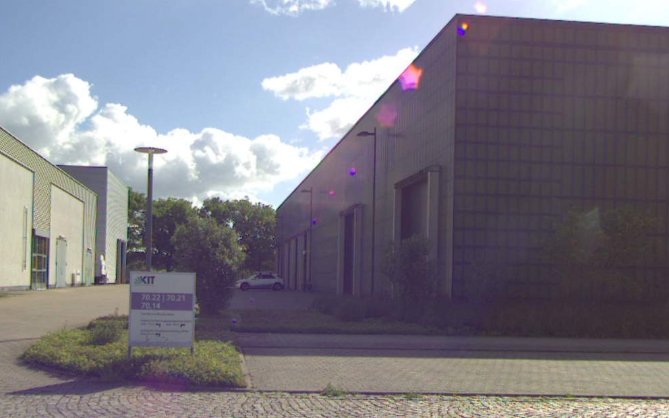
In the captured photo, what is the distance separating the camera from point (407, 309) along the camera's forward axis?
1768 cm

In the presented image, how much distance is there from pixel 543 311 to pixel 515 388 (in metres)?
9.21

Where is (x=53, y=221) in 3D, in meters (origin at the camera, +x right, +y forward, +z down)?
(-20.77, 47.41, 0.84)

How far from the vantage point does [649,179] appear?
25644 mm

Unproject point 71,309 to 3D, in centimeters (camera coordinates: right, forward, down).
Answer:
(-771, 1863, 280)

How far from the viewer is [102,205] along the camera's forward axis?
69.1 m

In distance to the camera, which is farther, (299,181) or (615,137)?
(299,181)

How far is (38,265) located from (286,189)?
34659 mm

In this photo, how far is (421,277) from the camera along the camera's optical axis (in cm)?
1834

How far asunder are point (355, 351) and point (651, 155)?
61.2 feet

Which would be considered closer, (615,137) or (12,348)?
(12,348)

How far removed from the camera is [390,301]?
794 inches

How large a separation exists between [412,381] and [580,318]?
10.0 metres

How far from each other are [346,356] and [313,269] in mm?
43566

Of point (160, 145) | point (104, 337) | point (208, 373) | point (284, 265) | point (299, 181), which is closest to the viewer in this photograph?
point (208, 373)

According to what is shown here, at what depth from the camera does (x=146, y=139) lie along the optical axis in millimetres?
15438

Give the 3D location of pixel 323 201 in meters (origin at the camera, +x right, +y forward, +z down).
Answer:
(-0.91, 50.27, -0.47)

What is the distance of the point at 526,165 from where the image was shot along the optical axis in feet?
81.4

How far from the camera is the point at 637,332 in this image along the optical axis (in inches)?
662

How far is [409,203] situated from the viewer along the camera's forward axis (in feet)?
98.3

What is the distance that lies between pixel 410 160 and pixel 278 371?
20923 millimetres

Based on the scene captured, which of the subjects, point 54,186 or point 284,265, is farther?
point 284,265

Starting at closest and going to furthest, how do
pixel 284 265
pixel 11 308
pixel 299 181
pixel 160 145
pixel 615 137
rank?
pixel 160 145
pixel 11 308
pixel 615 137
pixel 299 181
pixel 284 265
